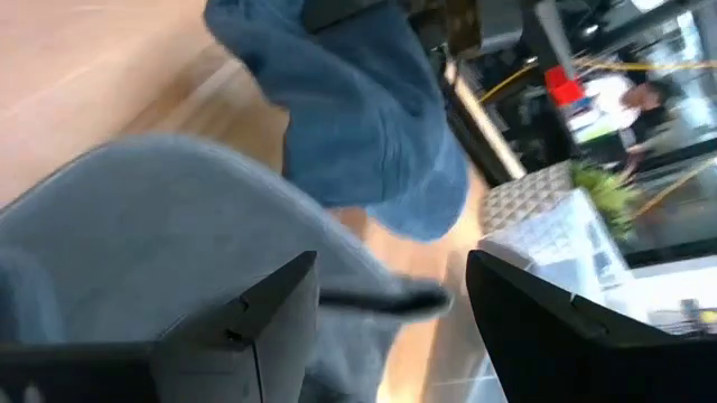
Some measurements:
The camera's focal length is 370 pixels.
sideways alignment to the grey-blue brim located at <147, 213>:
left by 10.9 cm
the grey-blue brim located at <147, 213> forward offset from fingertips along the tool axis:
5.5 cm
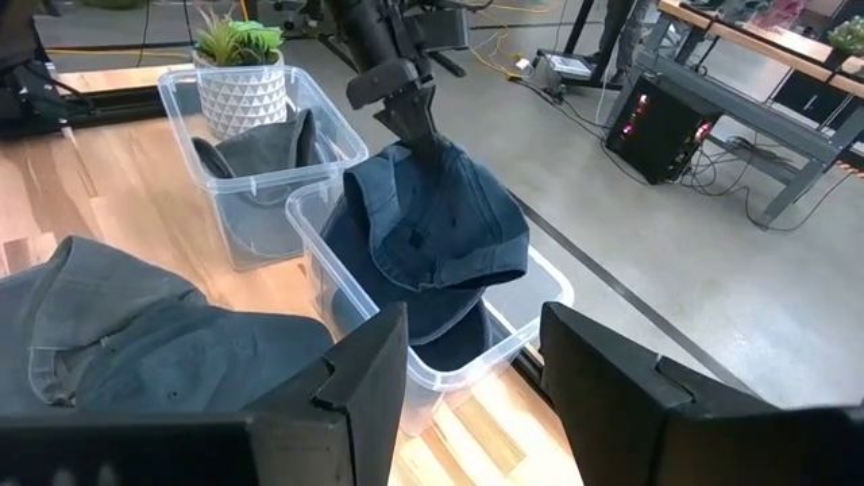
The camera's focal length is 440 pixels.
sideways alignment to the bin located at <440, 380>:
left by 1.0 cm
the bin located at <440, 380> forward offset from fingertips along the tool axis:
17.1 cm
